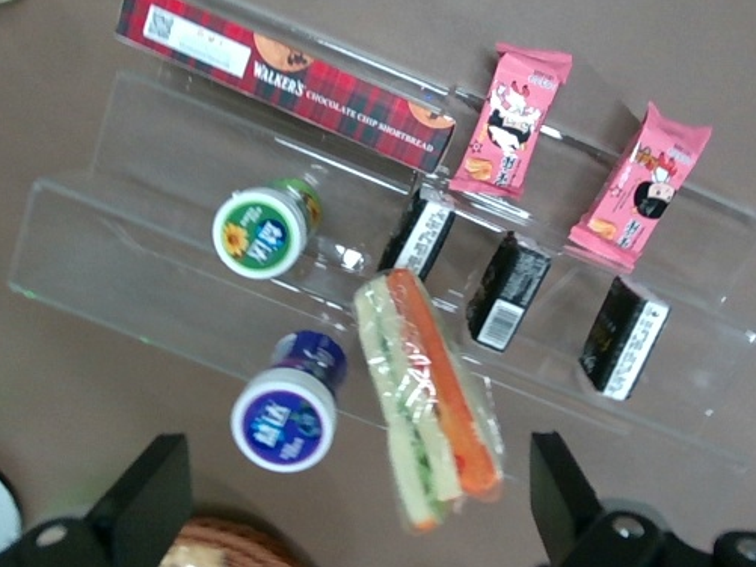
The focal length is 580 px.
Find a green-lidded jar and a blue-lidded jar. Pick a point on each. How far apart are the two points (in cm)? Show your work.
Green-lidded jar: pixel (263, 229), depth ≈ 35.3 cm
Blue-lidded jar: pixel (285, 412), depth ≈ 31.1 cm
Offset in the image plane ≈ 10.1 cm
Depth offset = 35.3 − 31.1 = 4.2 cm
Straight-line distance = √(offset in the image plane² + depth offset²) = √(10.1² + 4.2²) = 10.9 cm
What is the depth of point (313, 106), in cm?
39.6
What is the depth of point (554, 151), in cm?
50.6
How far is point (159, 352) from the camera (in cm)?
55.7
